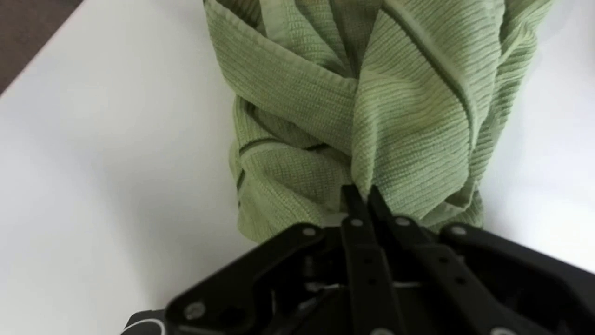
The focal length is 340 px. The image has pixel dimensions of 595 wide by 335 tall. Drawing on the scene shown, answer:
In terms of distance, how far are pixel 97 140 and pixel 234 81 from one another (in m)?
0.149

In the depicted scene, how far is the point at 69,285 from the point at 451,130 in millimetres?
360

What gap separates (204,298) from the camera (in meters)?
0.088

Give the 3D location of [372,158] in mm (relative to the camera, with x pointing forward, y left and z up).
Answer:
(163, -35, 5)

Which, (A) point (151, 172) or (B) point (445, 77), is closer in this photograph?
(B) point (445, 77)

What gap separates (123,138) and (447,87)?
0.788 feet

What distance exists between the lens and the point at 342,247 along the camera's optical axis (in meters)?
0.117

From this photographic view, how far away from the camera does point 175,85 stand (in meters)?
0.259

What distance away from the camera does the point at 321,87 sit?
0.607 feet

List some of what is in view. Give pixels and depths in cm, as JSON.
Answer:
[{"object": "green towel", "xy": [372, 117], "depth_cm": 16.6}]

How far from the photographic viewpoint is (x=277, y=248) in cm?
11.0

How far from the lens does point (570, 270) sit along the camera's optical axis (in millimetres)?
100

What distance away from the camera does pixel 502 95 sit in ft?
0.703

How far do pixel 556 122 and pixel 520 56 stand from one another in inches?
3.43

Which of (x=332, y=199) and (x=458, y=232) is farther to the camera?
(x=332, y=199)

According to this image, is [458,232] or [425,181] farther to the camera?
[425,181]

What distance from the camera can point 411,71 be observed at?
0.176 m

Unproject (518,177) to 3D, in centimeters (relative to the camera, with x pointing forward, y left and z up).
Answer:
(27.6, -17.7, -0.7)
